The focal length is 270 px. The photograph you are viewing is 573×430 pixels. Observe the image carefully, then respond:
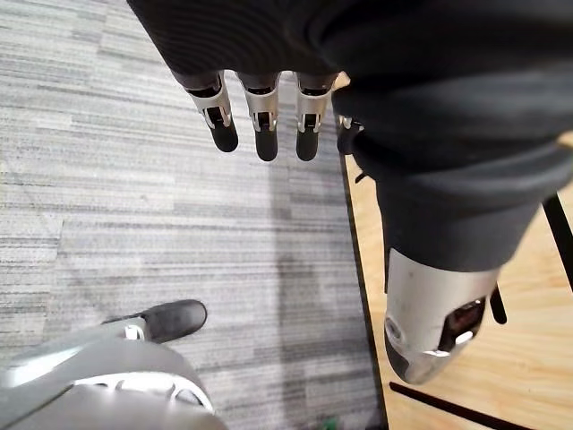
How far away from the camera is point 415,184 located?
6.6 cm

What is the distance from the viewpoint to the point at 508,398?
1.158 ft

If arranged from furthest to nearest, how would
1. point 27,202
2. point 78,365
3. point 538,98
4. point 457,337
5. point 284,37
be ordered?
1. point 27,202
2. point 78,365
3. point 457,337
4. point 284,37
5. point 538,98

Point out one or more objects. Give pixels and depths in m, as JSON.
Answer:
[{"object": "floor", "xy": [134, 179], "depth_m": 0.608}]

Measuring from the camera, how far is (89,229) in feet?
1.805

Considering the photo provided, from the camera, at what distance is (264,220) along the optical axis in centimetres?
67.7

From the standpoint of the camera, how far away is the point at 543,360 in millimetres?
319

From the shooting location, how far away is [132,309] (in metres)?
0.532

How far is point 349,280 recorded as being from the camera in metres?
0.699

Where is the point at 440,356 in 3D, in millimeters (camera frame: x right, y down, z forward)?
(58, 53, 106)

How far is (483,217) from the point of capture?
6.7cm

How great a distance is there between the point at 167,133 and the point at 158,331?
17.85 inches

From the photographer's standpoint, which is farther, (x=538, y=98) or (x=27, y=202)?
(x=27, y=202)

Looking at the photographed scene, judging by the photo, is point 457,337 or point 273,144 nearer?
point 457,337

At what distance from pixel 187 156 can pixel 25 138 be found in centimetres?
32.2

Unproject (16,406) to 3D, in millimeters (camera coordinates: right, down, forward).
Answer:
(-123, 81, 116)

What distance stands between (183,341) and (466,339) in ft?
1.843

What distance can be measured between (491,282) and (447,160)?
4.9cm
